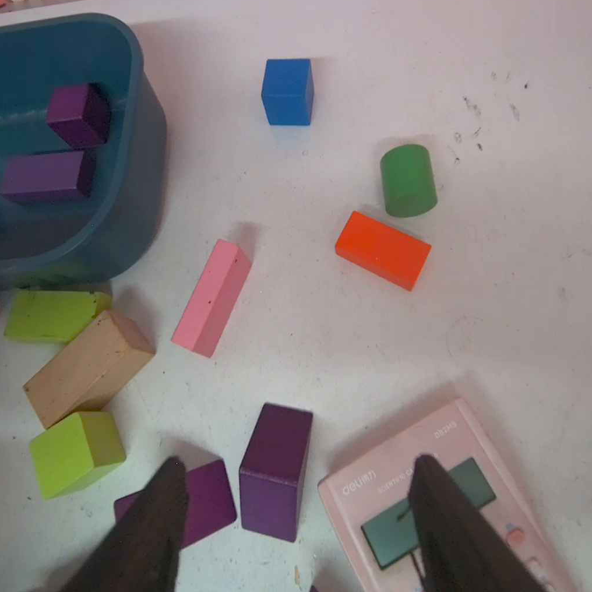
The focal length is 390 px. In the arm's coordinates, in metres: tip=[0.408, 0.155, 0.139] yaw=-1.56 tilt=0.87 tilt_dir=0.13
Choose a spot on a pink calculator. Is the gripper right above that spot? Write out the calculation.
Pink calculator: pixel (470, 433)
Where the gripper would land: (331, 456)
Error right in the image ≈ 0.068 m
Error up in the image ≈ 0.010 m
Image right, in the arm's axes = (cos(yaw), sin(yaw)) = (cos(-1.56), sin(-1.56)) = (0.011, -1.000)
Image up, in the arm's axes = (-sin(yaw), cos(yaw)) = (1.000, 0.011)
Move = error right * image right + error up * image up = 0.068 * (0.011, -1.000) + 0.010 * (1.000, 0.011) = (0.011, -0.068) m
Goal = tip + move = (0.408, 0.155) + (0.011, -0.068) = (0.419, 0.087) m
Length of the move = sqrt(0.011^2 + (-0.068)^2) = 0.069 m
Lined up (within 0.02 m)? 0.069 >= 0.02, so no
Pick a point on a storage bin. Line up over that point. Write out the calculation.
Storage bin: pixel (131, 197)
Where the gripper would land: (331, 456)
Error right in the image ≈ -0.109 m
Error up in the image ≈ 0.127 m
Image right, in the arm's axes = (cos(yaw), sin(yaw)) = (cos(-1.56), sin(-1.56)) = (0.011, -1.000)
Image up, in the arm's axes = (-sin(yaw), cos(yaw)) = (1.000, 0.011)
Move = error right * image right + error up * image up = -0.109 * (0.011, -1.000) + 0.127 * (1.000, 0.011) = (0.126, 0.110) m
Goal = tip + move = (0.408, 0.155) + (0.126, 0.110) = (0.534, 0.265) m
Length of the move = sqrt(0.126^2 + 0.110^2) = 0.167 m
Lined up before the move (within 0.02 m)? 0.167 >= 0.02, so no
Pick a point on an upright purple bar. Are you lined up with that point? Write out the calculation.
Upright purple bar: pixel (275, 471)
Where the gripper would land: (331, 456)
Error right in the image ≈ -0.025 m
Error up in the image ≈ -0.006 m
Image right, in the arm's axes = (cos(yaw), sin(yaw)) = (cos(-1.56), sin(-1.56)) = (0.011, -1.000)
Image up, in the arm's axes = (-sin(yaw), cos(yaw)) = (1.000, 0.011)
Move = error right * image right + error up * image up = -0.025 * (0.011, -1.000) + (-0.006) * (1.000, 0.011) = (-0.006, 0.025) m
Goal = tip + move = (0.408, 0.155) + (-0.006, 0.025) = (0.402, 0.180) m
Length of the move = sqrt((-0.006)^2 + 0.025^2) = 0.026 m
Lined up (within 0.02 m)? 0.026 >= 0.02, so no
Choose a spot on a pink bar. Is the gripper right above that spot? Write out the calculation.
Pink bar: pixel (213, 297)
Where the gripper would land: (331, 456)
Error right in the image ≈ -0.062 m
Error up in the image ≈ 0.076 m
Image right, in the arm's axes = (cos(yaw), sin(yaw)) = (cos(-1.56), sin(-1.56)) = (0.011, -1.000)
Image up, in the arm's axes = (-sin(yaw), cos(yaw)) = (1.000, 0.011)
Move = error right * image right + error up * image up = -0.062 * (0.011, -1.000) + 0.076 * (1.000, 0.011) = (0.075, 0.063) m
Goal = tip + move = (0.408, 0.155) + (0.075, 0.063) = (0.483, 0.218) m
Length of the move = sqrt(0.075^2 + 0.063^2) = 0.098 m
Lined up (within 0.02 m)? 0.098 >= 0.02, so no
